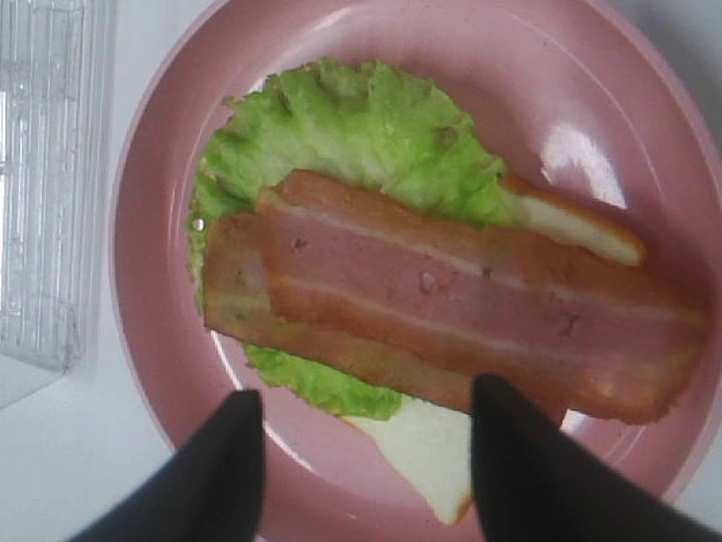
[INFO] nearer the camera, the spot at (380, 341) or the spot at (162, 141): The spot at (380, 341).
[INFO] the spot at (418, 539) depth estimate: 0.234 m.
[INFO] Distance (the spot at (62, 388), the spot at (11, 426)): 0.045 m.
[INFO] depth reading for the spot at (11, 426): 0.339 m.
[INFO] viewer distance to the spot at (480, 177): 0.192 m.
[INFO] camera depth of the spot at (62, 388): 0.318 m.
